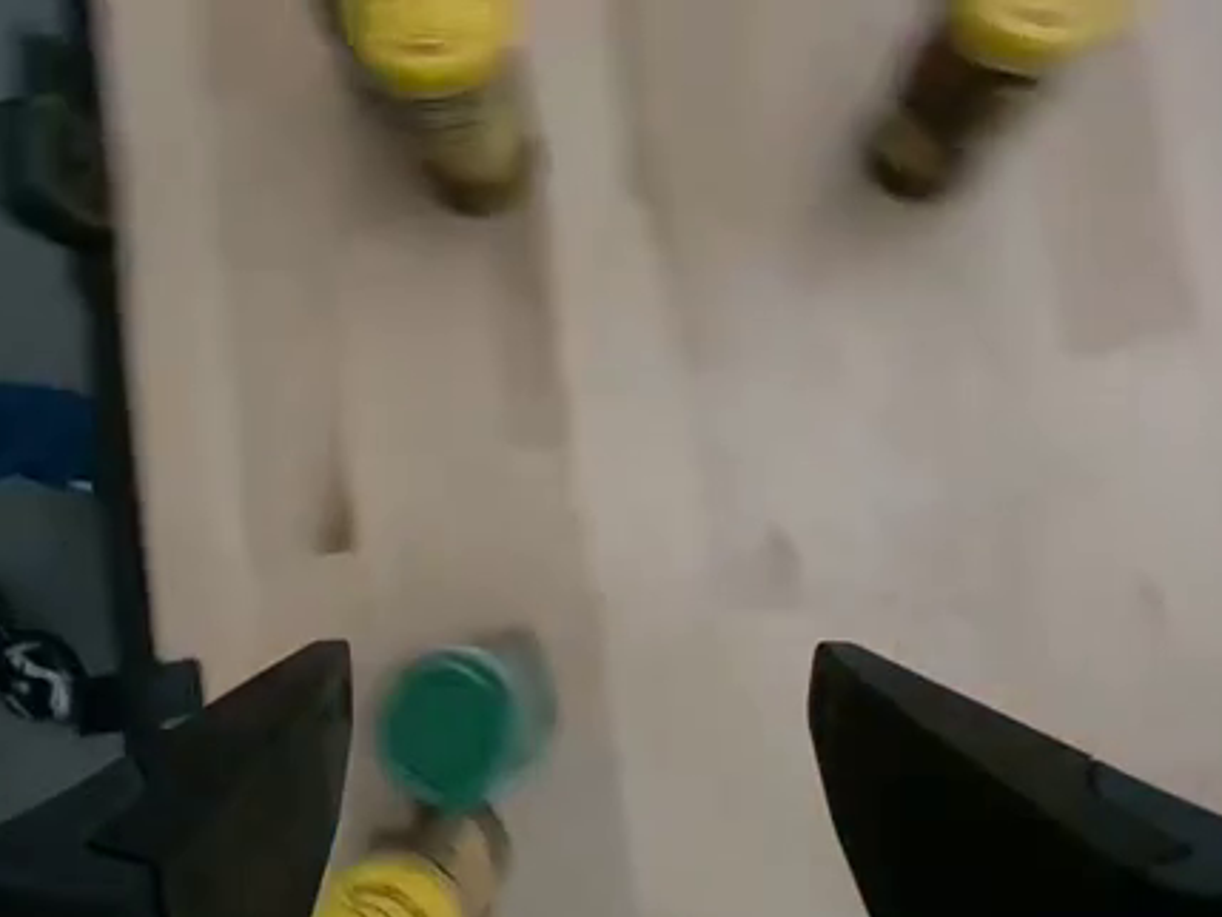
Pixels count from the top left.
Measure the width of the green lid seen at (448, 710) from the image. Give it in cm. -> Approx. 3.9cm
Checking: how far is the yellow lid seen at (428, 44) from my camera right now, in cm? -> Approx. 27.7cm
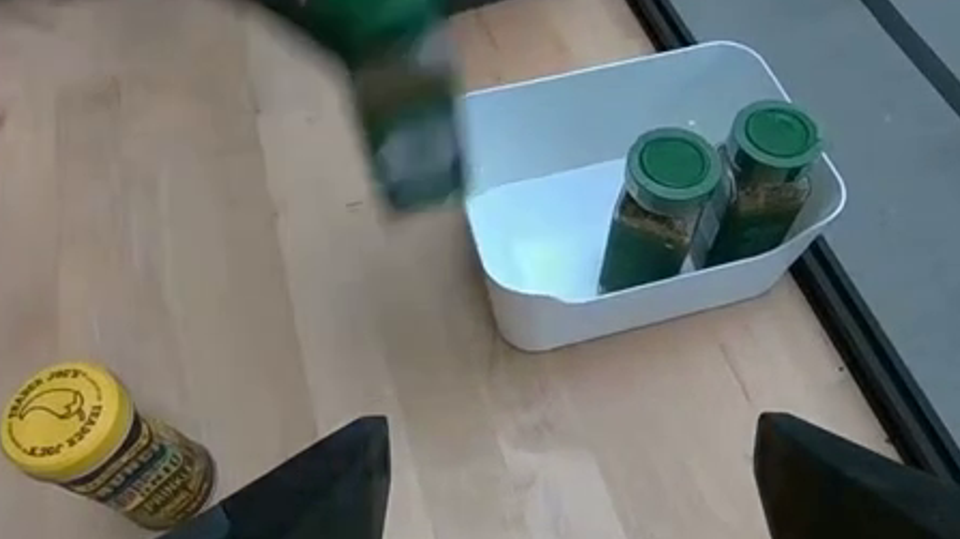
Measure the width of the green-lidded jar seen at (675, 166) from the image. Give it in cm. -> Approx. 4.0cm
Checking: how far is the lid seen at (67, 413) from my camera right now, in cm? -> Approx. 27.8cm
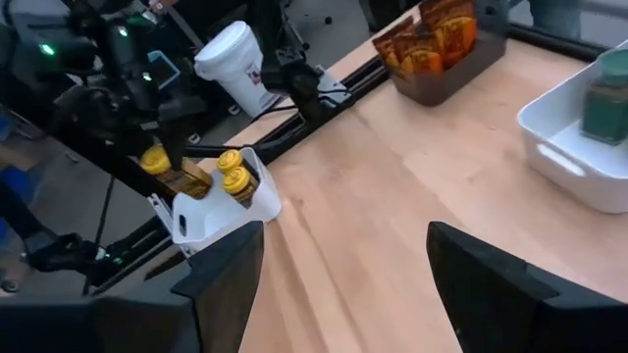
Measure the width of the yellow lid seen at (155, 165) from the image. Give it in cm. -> Approx. 3.9cm
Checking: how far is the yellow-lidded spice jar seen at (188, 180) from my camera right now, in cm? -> Approx. 51.0cm
